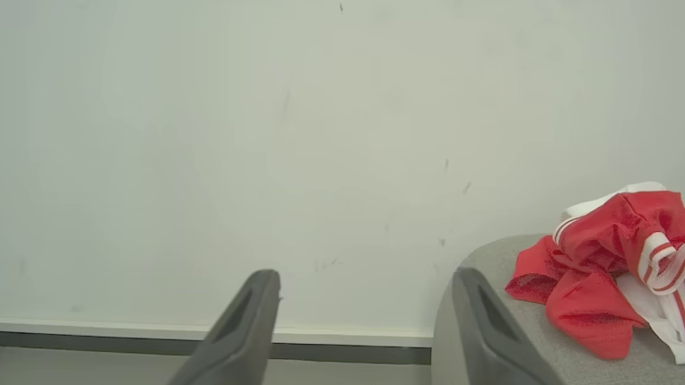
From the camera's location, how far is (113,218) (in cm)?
76.7

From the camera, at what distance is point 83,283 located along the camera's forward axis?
0.817 m

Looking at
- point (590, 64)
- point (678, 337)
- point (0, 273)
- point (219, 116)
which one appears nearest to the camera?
point (678, 337)

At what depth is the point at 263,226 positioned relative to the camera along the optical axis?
733 mm

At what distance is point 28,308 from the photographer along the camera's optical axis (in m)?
0.853

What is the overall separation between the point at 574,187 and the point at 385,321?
0.384m

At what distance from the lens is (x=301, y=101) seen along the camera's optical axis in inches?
26.25

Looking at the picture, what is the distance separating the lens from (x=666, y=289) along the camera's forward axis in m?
0.287

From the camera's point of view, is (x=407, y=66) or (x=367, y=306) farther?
(x=367, y=306)

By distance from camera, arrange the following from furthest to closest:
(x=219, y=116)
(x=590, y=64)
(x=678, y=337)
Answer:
1. (x=219, y=116)
2. (x=590, y=64)
3. (x=678, y=337)

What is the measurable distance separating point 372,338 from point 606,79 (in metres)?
0.551

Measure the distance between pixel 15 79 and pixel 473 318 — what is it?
2.754 feet

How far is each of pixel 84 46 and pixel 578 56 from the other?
691 mm

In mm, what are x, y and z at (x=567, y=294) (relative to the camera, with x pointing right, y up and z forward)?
(180, -80, 328)

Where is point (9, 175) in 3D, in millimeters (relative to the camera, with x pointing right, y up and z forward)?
(-554, 27, 768)

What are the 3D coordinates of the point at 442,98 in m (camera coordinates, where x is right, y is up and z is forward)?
(0.140, 0.132, 0.636)

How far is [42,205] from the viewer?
2.550 ft

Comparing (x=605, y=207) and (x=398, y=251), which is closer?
(x=605, y=207)

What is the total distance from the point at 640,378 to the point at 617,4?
1.629ft

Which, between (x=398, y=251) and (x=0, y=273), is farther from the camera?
(x=0, y=273)

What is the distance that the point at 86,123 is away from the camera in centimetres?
72.2

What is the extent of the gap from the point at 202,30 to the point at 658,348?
65.6 centimetres

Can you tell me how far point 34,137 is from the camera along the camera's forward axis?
74.2cm
